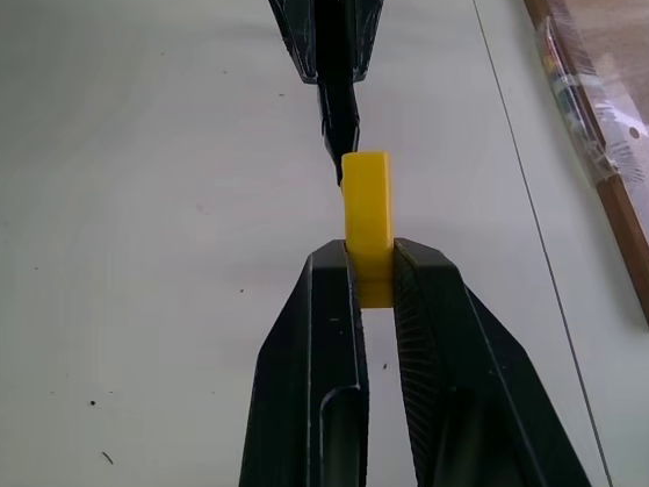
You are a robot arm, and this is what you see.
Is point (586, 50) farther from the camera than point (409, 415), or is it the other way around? Point (586, 50).
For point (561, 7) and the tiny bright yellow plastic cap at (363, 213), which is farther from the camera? Point (561, 7).
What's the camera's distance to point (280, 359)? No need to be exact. 7 cm.
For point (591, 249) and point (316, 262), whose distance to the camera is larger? Point (591, 249).
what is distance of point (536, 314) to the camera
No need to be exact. 26 cm.
